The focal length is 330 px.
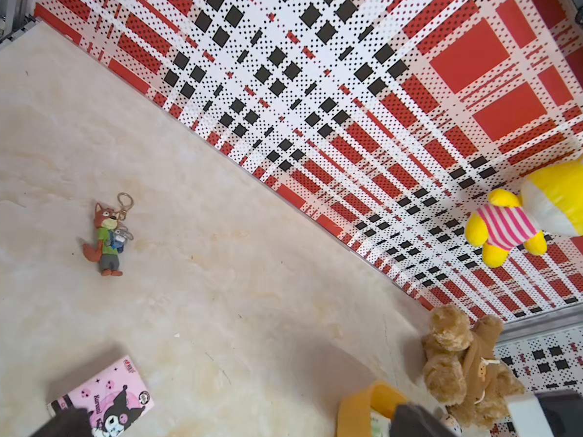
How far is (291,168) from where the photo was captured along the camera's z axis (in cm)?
65.4

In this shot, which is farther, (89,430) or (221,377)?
(221,377)

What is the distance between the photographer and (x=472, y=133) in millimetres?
590

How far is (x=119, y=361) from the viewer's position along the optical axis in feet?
0.918

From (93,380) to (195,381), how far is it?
121mm

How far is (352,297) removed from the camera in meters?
0.667

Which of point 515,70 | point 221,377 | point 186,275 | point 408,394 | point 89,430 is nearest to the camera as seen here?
point 89,430

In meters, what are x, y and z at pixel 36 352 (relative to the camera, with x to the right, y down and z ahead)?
(-0.227, 0.112, 0.254)

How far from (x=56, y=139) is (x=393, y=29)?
455 mm

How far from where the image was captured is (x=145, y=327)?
1.105ft

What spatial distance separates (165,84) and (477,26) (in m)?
0.448

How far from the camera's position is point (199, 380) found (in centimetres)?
35.6

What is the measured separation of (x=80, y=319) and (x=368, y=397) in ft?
1.239

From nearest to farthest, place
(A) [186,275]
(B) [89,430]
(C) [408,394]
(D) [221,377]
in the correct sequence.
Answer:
(B) [89,430] < (D) [221,377] < (A) [186,275] < (C) [408,394]

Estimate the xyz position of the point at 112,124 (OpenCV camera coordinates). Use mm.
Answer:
(-252, -124, 435)

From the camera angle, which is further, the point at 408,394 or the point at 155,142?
the point at 408,394

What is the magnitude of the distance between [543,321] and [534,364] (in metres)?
0.100

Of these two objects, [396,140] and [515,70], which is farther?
[396,140]

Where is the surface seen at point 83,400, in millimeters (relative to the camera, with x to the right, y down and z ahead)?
(-175, 143, 244)

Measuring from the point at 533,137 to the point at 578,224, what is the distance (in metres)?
0.139

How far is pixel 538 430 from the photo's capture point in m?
0.261

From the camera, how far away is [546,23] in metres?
0.473

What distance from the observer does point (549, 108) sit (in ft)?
1.814
